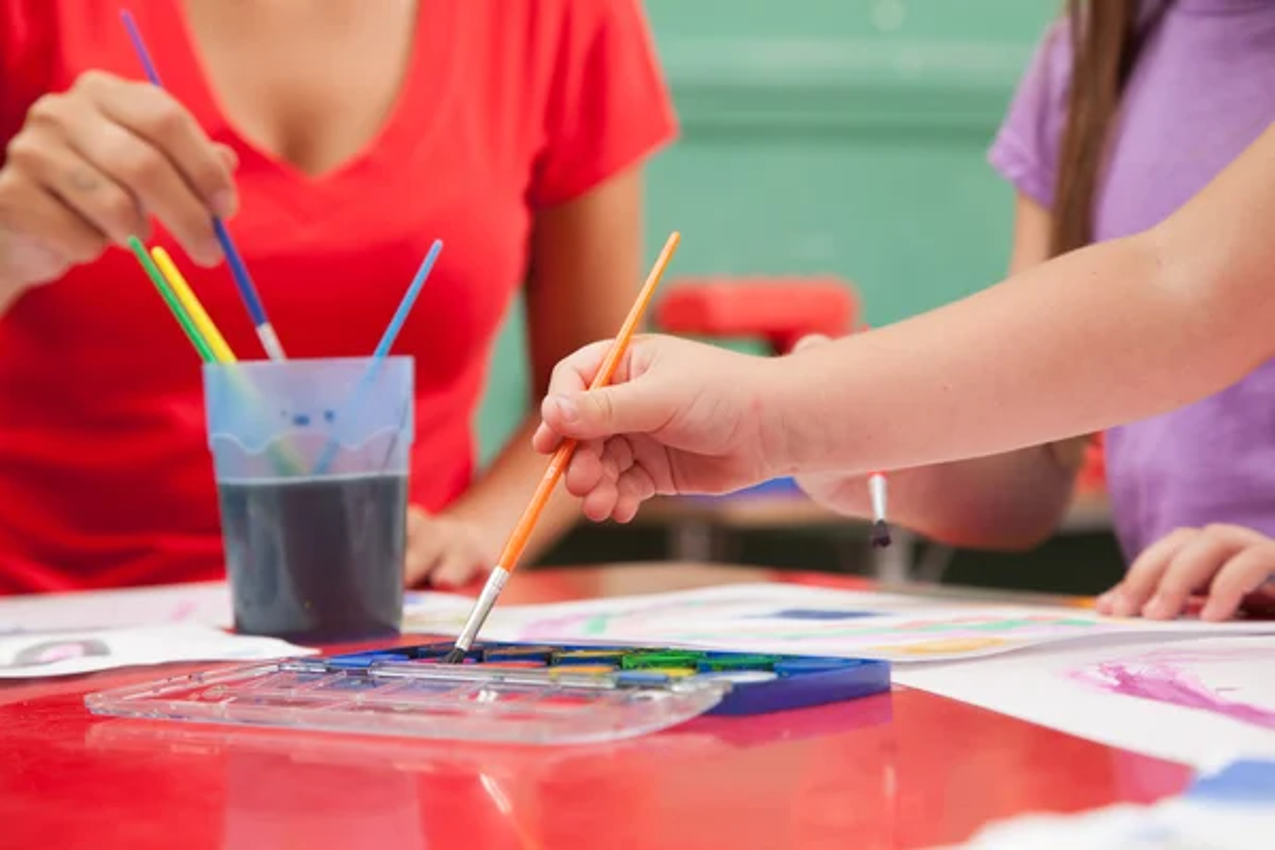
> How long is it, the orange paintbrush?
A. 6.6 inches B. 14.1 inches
A.
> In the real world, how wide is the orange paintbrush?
0.2 inches
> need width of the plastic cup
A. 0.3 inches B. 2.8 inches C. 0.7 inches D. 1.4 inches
B.
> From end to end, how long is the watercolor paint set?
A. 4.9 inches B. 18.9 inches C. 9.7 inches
C.
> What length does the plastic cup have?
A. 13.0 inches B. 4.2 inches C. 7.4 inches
B.
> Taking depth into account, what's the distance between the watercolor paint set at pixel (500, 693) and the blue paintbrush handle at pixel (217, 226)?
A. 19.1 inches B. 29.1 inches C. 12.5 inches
C.
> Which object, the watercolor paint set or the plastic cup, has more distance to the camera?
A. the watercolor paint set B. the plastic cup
B.
